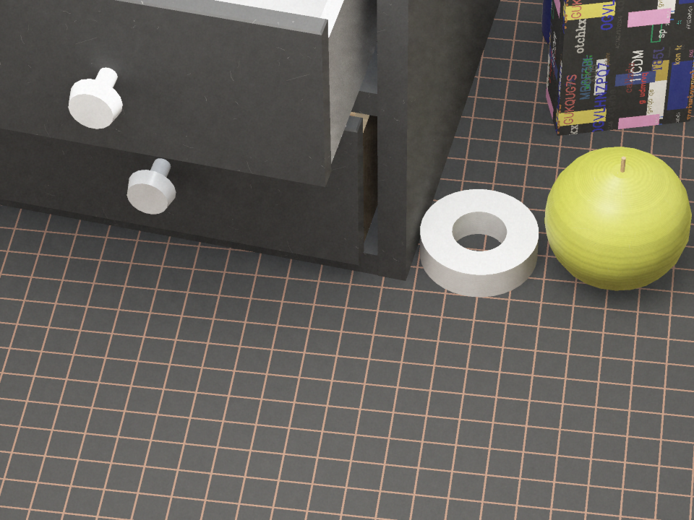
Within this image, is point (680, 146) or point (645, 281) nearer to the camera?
point (645, 281)

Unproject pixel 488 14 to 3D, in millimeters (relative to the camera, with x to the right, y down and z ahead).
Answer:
(89, -155, 1614)

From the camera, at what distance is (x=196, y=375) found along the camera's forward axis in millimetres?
1440

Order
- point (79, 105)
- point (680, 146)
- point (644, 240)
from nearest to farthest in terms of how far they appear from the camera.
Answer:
point (79, 105), point (644, 240), point (680, 146)

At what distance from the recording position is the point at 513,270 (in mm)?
1470

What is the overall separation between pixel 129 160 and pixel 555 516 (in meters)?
0.317

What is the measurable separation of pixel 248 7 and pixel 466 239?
291 millimetres

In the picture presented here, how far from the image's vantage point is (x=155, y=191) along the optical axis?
4.683ft

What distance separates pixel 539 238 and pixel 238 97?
0.276m

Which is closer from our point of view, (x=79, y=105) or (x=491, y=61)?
(x=79, y=105)

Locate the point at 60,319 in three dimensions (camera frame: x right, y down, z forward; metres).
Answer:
(-0.164, 0.034, 1.470)

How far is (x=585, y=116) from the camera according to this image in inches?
61.36

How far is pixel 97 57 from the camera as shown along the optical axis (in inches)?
51.54

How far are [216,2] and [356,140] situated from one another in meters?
0.156

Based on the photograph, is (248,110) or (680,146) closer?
(248,110)

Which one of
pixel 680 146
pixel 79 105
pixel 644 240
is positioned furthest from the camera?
pixel 680 146

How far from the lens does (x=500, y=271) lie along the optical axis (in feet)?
4.810

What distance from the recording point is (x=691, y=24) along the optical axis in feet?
4.971

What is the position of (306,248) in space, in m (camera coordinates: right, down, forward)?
(-0.023, -0.007, 1.472)

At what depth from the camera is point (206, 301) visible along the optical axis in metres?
1.478

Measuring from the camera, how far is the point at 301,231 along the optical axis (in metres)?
1.463

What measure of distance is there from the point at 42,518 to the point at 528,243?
0.325 metres

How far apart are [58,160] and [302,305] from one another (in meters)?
0.163
